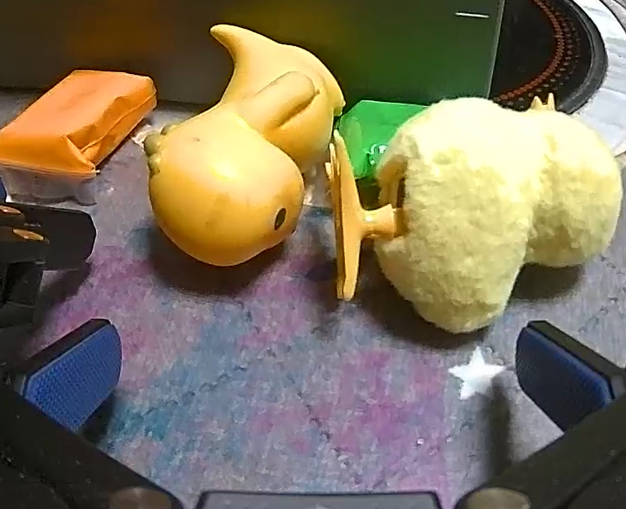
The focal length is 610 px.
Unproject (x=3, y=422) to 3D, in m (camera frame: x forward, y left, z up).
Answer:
(0.073, 0.042, -0.024)

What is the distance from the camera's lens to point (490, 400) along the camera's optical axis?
0.156m

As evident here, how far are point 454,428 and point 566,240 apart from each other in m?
0.060

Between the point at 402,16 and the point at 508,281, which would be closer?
the point at 508,281

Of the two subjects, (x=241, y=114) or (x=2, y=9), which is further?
(x=2, y=9)

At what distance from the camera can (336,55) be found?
0.227 meters

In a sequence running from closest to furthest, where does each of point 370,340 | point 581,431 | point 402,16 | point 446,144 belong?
point 581,431 < point 446,144 < point 370,340 < point 402,16

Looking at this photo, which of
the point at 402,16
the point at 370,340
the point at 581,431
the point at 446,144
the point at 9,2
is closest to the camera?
the point at 581,431

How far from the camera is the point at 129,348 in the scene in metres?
0.175

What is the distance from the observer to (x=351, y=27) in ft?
0.713

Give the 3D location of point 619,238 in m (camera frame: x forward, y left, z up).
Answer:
(0.191, -0.104, 0.003)

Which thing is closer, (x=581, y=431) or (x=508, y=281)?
(x=581, y=431)

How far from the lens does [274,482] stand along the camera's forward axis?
145 mm

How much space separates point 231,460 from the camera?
150 mm

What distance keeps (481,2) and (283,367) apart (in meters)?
0.142

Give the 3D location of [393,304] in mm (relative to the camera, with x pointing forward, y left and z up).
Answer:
(181, -24, -15)

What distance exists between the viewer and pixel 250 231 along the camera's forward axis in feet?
0.561

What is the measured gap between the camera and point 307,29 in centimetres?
22.1

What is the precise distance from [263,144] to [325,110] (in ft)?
0.105

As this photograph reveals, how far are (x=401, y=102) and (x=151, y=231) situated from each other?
109 mm

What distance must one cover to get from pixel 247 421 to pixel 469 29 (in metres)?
0.155

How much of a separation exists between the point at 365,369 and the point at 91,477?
11.0cm

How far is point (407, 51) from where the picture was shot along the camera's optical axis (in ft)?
0.724
